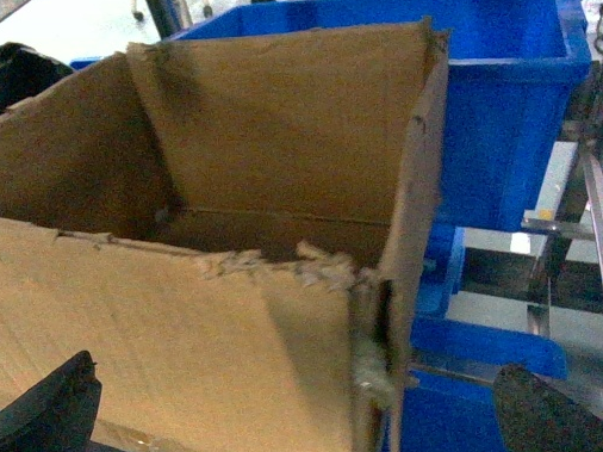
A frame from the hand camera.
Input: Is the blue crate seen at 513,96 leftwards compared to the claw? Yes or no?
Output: No.
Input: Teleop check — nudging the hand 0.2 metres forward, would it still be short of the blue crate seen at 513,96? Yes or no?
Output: Yes.
